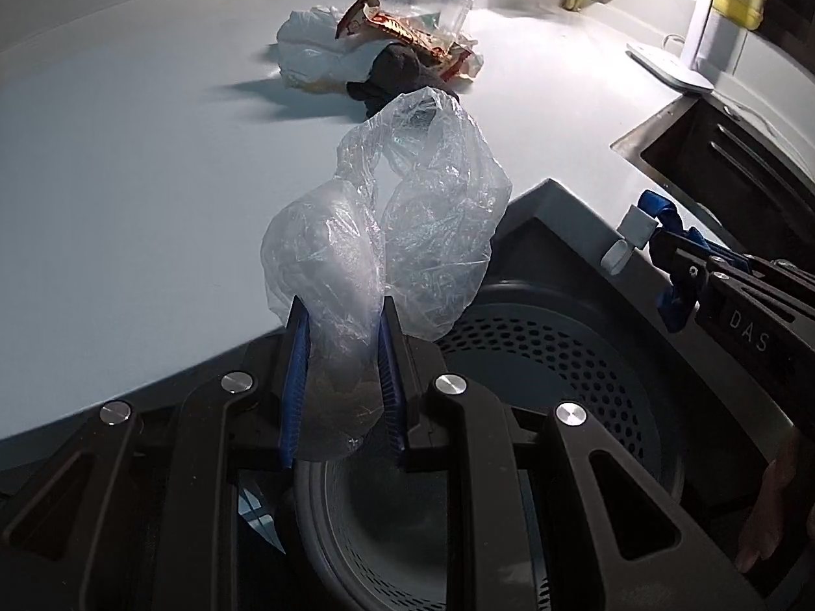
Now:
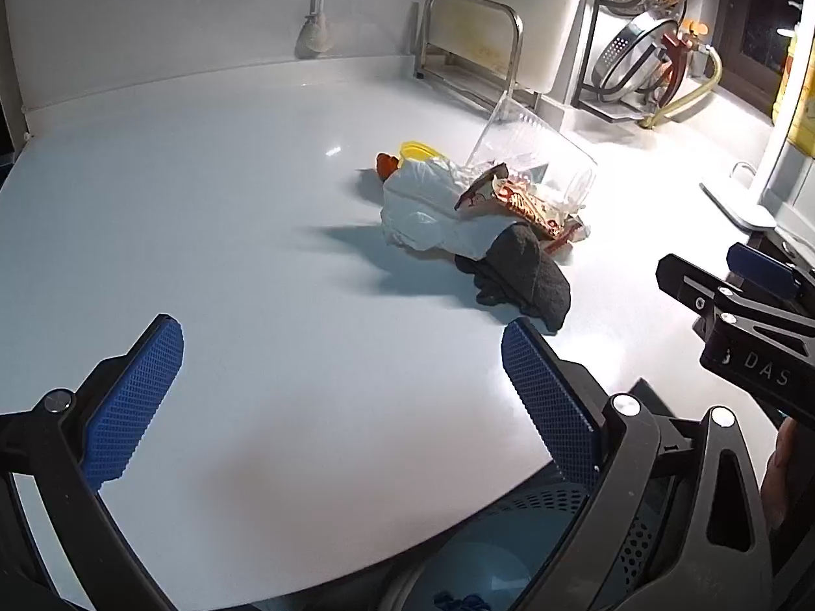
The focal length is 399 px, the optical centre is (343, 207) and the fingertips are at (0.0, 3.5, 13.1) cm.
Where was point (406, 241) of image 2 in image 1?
[299, 78]
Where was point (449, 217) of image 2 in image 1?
[334, 52]
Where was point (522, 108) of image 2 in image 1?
out of view
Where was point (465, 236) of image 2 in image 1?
[349, 63]
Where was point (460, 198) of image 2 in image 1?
[338, 28]
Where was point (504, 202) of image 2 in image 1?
[377, 25]
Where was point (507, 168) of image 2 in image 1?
out of view
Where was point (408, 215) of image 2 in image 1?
[298, 55]
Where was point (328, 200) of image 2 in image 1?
[237, 68]
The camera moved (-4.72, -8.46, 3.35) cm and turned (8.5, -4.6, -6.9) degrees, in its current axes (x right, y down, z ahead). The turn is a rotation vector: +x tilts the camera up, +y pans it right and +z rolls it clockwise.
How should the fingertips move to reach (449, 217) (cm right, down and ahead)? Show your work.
Same point in image 1: (334, 52)
Lens distortion: too large to triangulate
Depth by eye ≈ 27.3 cm
Right of the camera = (x - centre x) * depth / focal length = (449 - 343) * 27.3 / 399 = 7.3 cm
Down from the camera = (y - centre y) * depth / focal length = (217 - 207) * 27.3 / 399 = 0.7 cm
From the fingertips = (right, down, depth) - fingertips = (7.3, 0.7, 27.3) - (0.0, 3.5, 13.1) = (7.3, -2.8, 14.2) cm
Between the fingers? no
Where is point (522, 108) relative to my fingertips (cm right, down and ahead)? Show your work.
Same point in image 1: out of view, so can't triangulate
Depth by eye ≈ 27.1 cm
Right of the camera ≈ 13.4 cm
Down from the camera ≈ -7.4 cm
From the fingertips = (right, down, depth) - fingertips = (13.4, -7.4, 27.1) - (0.0, 3.5, 13.1) = (13.4, -10.9, 14.0) cm
Between the fingers? no
